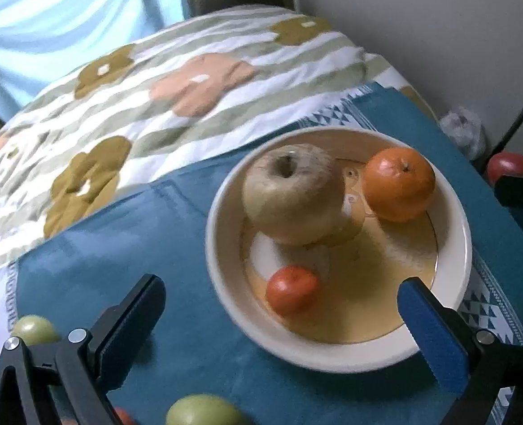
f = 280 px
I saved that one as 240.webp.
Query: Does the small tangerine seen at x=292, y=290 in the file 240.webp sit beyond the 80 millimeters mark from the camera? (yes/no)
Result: yes
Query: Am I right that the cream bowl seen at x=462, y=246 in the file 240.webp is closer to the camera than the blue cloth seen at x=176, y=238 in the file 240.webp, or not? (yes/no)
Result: yes
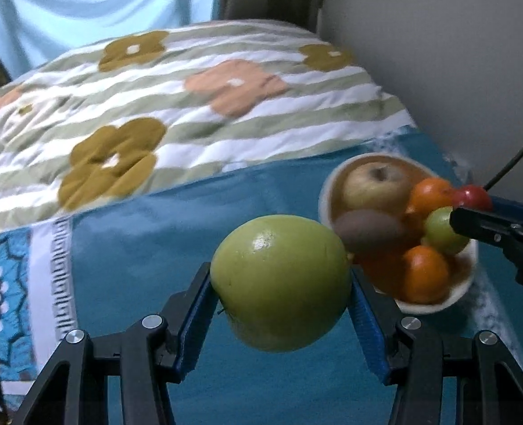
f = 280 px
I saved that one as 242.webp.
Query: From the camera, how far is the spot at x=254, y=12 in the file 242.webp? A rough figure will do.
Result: around 1101 millimeters
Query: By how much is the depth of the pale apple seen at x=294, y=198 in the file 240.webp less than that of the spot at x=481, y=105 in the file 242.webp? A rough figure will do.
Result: 437 millimeters
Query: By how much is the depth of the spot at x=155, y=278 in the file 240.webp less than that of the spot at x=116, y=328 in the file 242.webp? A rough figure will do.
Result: 109 millimeters
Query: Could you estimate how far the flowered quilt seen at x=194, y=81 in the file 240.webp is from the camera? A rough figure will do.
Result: around 663 millimeters
